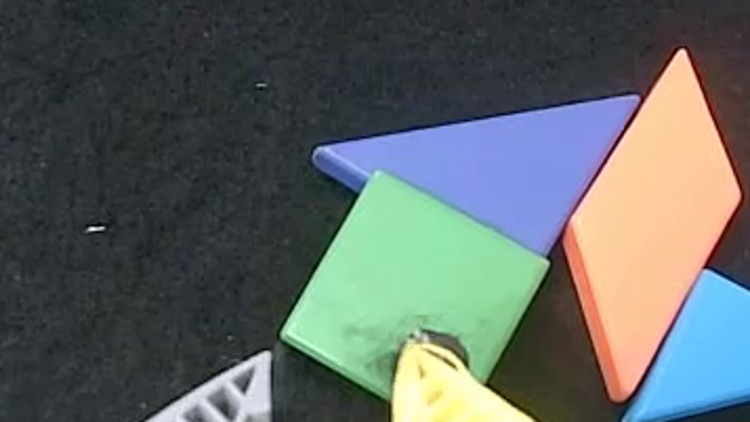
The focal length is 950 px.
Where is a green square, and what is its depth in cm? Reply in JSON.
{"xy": [408, 263], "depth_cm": 16.2}
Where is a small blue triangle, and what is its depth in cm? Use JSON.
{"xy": [736, 347], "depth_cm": 16.7}
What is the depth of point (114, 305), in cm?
17.0
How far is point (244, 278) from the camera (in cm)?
17.4
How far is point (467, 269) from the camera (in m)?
0.161
